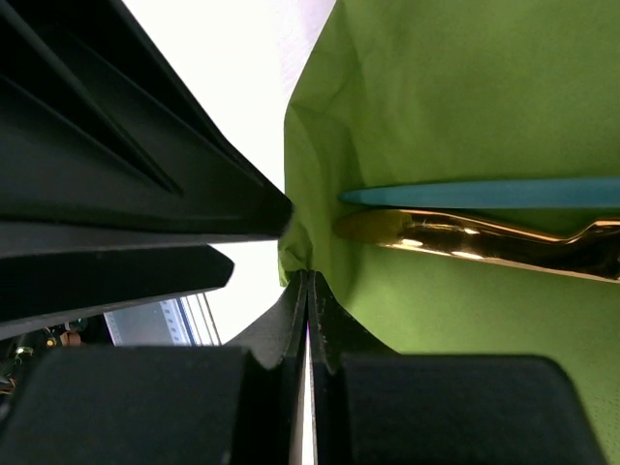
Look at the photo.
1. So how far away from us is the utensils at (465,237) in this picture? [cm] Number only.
13.4
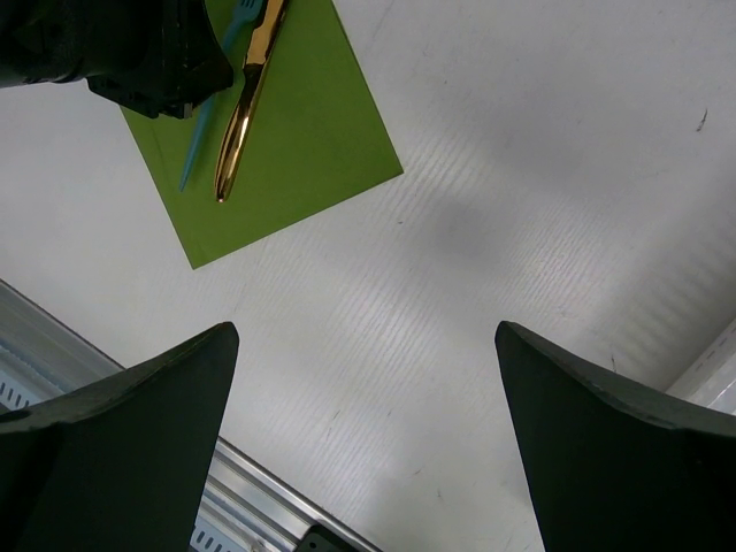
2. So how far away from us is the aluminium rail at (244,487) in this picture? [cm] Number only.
42.0
